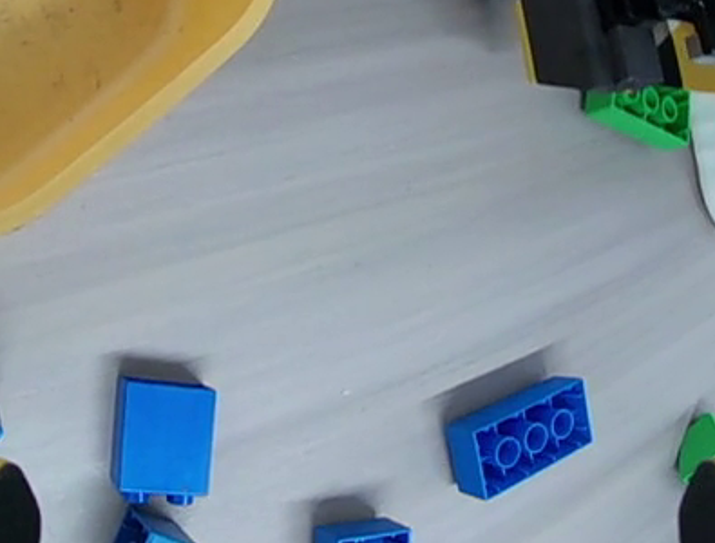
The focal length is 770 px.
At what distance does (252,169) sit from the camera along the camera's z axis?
0.908ft

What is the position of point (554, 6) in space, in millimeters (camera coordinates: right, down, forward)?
(73, -95, 261)

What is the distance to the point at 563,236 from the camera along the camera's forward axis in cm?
35.5

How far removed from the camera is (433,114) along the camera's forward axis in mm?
318

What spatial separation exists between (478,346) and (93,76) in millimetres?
192

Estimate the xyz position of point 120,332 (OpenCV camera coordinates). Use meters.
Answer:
(-0.080, 0.022, 0.251)

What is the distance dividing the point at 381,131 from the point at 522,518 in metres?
0.190

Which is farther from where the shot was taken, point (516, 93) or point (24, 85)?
point (516, 93)

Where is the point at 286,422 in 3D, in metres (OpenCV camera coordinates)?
(-0.026, 0.057, 0.281)

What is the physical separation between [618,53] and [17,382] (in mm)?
233

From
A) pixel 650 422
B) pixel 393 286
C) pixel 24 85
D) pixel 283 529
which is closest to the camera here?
pixel 24 85

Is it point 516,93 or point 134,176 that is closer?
point 134,176

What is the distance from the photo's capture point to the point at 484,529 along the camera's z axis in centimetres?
32.7

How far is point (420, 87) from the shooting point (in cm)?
31.5

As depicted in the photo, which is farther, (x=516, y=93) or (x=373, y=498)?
(x=516, y=93)

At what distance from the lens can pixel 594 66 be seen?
250 millimetres

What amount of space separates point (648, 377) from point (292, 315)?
21.1cm

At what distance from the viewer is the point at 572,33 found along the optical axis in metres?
0.256

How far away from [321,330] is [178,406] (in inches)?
2.66

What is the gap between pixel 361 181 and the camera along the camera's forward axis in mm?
299

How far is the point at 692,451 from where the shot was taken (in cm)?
38.8

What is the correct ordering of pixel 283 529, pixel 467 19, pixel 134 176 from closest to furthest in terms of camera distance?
pixel 134 176
pixel 283 529
pixel 467 19

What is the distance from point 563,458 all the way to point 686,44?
0.202m
